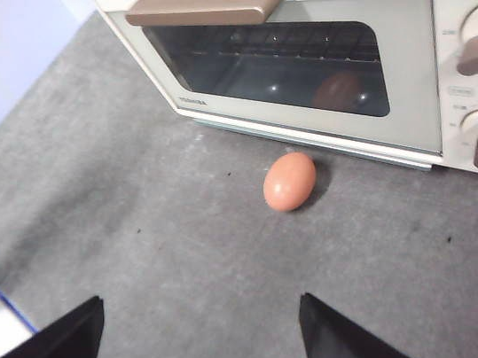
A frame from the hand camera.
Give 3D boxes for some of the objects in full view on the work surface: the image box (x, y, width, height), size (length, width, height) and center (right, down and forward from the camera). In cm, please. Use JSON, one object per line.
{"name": "brown egg", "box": [263, 152, 53, 60], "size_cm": [5.5, 3.7, 3.3], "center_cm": [4.8, 0.8, 37.3]}

